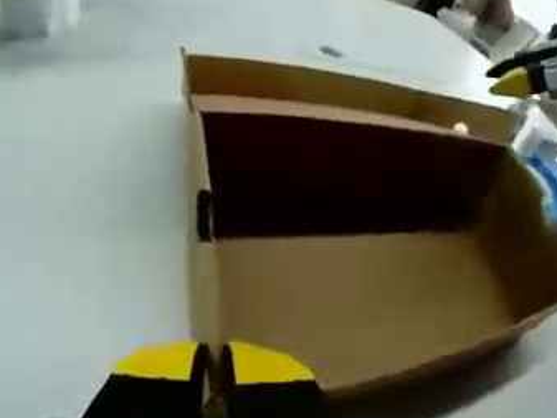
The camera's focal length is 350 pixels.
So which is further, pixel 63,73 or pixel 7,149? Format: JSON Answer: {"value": "pixel 63,73"}
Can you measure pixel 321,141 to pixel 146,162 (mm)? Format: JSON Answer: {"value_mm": 147}
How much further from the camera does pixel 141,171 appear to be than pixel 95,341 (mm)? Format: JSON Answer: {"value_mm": 92}
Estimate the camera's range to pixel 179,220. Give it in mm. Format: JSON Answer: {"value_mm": 247}
